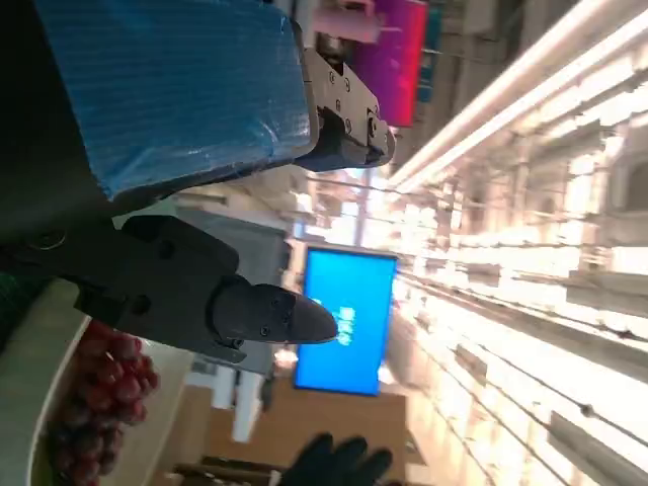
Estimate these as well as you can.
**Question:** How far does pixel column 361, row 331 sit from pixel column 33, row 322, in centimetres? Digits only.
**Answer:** 138.1

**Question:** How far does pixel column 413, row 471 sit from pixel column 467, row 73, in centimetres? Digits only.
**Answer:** 463.2

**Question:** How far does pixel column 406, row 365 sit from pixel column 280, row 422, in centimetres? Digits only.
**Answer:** 221.6

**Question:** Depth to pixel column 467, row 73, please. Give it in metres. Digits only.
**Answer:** 4.726

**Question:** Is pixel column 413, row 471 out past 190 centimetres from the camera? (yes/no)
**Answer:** yes

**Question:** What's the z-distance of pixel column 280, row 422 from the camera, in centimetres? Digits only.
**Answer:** 378.3

